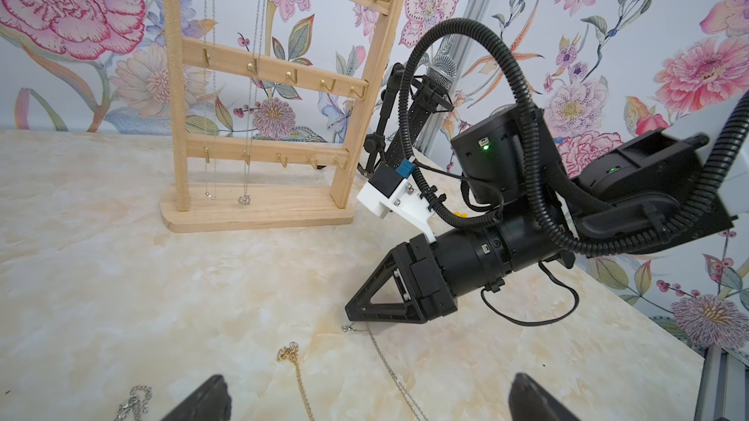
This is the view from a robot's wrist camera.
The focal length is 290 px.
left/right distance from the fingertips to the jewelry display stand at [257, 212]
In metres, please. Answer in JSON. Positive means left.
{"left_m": 0.149}
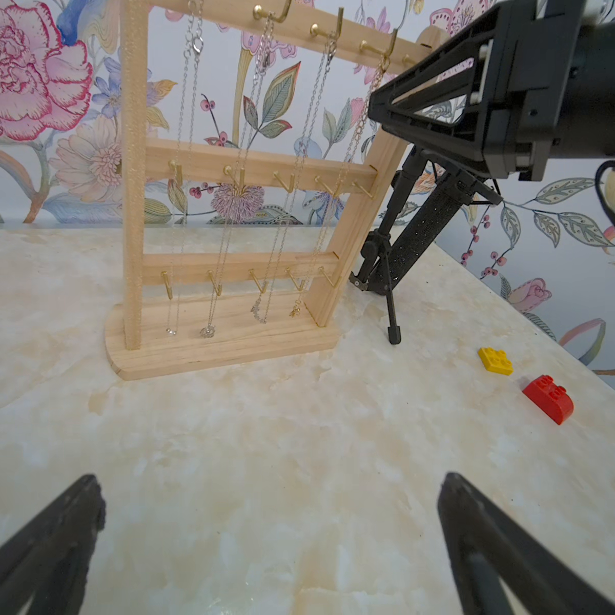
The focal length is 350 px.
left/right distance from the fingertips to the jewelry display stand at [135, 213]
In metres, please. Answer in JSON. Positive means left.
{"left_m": 0.093}
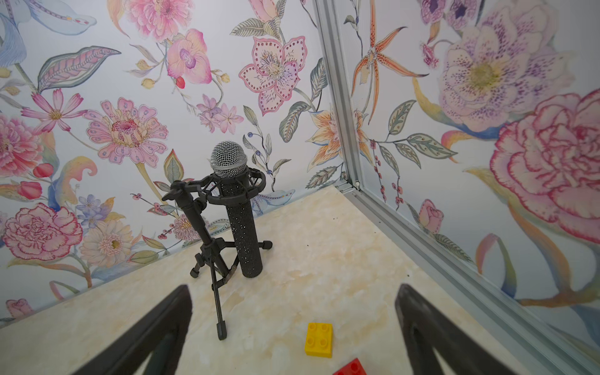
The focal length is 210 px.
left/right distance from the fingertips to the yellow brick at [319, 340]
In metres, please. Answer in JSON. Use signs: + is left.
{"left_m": -0.031}
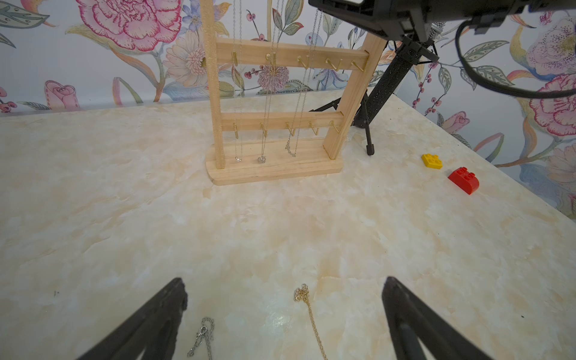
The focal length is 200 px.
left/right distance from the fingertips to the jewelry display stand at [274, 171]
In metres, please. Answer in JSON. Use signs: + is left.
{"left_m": 0.019}
